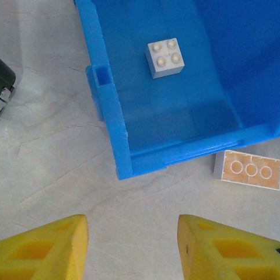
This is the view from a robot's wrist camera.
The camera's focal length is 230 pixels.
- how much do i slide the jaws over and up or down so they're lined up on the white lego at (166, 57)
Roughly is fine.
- Shift 1 in to the right and 2 in up.
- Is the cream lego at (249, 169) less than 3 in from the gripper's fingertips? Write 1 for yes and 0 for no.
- 0
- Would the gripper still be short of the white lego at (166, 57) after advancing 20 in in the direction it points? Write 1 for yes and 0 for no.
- 0
